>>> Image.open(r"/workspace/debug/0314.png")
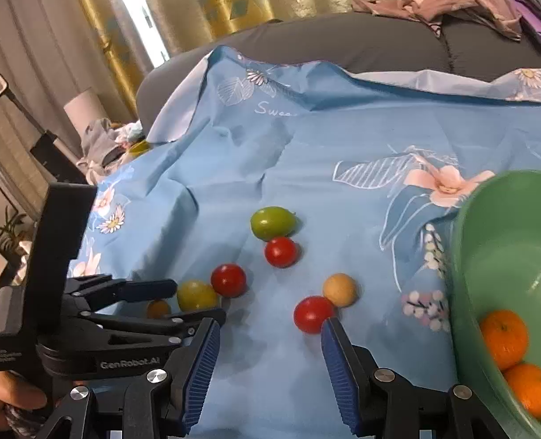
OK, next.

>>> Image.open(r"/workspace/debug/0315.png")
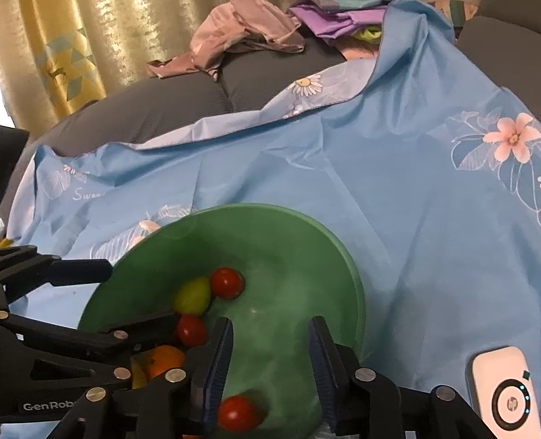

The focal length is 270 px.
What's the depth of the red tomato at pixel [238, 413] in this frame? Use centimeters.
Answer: Around 13.9 cm.
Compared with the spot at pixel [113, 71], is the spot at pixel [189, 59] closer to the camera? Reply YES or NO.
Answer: YES.
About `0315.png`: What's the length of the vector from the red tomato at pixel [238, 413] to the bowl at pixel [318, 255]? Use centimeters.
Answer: Around 12.0 cm.
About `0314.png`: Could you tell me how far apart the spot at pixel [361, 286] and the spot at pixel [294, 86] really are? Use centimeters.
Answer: Around 40.9 cm.
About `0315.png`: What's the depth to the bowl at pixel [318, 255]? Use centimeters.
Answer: Around 18.7 cm.
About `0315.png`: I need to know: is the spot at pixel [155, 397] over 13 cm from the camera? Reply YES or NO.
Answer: NO.
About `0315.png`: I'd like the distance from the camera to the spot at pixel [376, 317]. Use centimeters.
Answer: Around 20.0 cm.
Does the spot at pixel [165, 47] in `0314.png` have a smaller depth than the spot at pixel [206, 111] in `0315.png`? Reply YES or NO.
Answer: NO.
